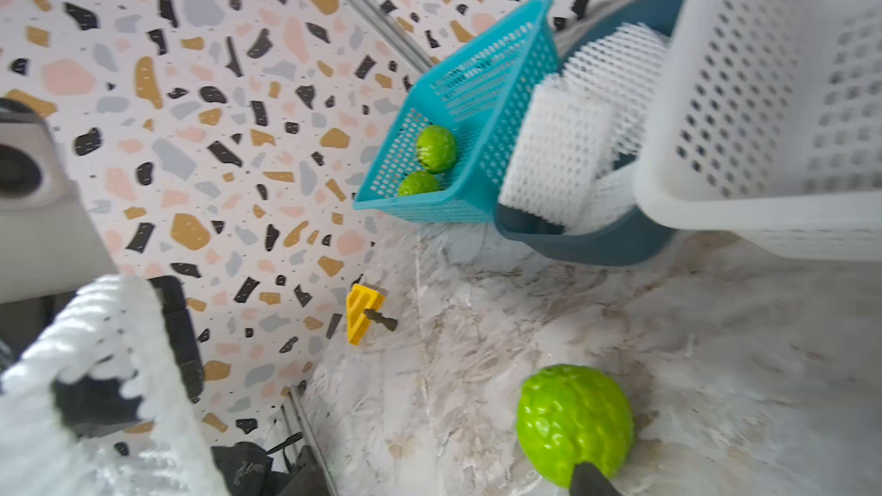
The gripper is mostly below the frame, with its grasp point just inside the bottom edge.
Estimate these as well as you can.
In the left-right direction, the fruit at (573, 407) is displaced from the claw by 7.4 centimeters right.
From the end effector fingertips to the white basket at (812, 129) it is 31.0 centimeters.
Looking down the gripper's axis, the fingertips are behind the fruit at (573, 407) by 10.1 centimeters.
